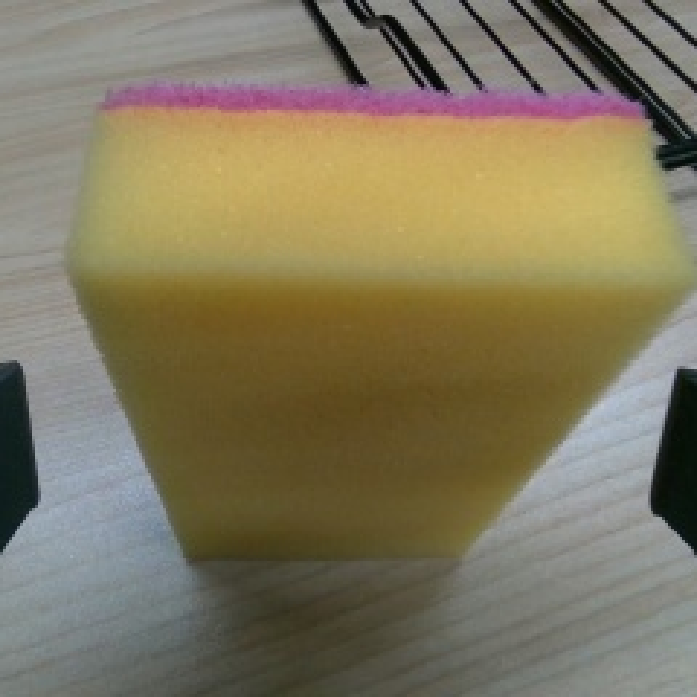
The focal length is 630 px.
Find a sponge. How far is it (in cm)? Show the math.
Pixel: (384, 268)
Edges: (88, 320), (660, 320)
Size in pixels = 660 - 88 = 572 px
True size ≈ 6.7 cm
Distance from the camera = focal length * true size / size in pixels = 630 * 6.7 / 572 = 7.4 cm
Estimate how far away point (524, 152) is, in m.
0.076
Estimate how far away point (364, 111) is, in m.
0.079
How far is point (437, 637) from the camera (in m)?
0.148
